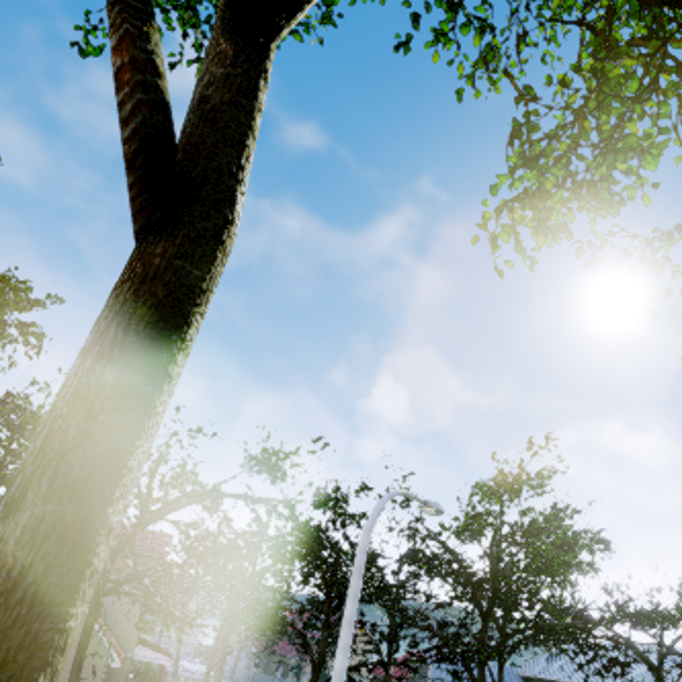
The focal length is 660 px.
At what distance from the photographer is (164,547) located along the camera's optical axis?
33.5 meters

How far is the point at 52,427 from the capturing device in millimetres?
5498

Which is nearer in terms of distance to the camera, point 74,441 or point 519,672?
point 74,441

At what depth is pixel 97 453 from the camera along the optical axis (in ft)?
17.8

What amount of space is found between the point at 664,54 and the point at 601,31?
140 centimetres

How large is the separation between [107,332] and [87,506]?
1.56 meters

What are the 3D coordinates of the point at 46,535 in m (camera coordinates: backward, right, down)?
(-5.03, -2.29, 1.54)

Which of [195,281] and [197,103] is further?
[197,103]

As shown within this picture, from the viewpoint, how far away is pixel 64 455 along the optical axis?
5330mm

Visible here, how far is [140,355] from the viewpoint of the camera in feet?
19.3

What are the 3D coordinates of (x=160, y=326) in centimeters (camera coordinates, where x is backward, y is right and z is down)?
(-609, -164, -9)

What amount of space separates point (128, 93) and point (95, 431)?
3.53 metres

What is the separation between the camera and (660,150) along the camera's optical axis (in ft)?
38.7

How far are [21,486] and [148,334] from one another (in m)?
1.65

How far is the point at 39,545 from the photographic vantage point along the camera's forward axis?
16.3ft

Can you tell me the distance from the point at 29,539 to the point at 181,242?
297cm

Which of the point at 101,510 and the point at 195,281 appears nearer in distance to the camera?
the point at 101,510

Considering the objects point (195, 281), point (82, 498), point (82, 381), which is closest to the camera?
point (82, 498)

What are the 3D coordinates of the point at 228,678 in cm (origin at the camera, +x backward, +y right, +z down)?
(-7187, -1297, 3924)

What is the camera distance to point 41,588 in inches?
193

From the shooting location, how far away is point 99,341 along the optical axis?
592 centimetres

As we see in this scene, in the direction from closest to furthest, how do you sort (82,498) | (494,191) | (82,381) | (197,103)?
(82,498) → (82,381) → (197,103) → (494,191)

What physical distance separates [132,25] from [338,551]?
20.9 m
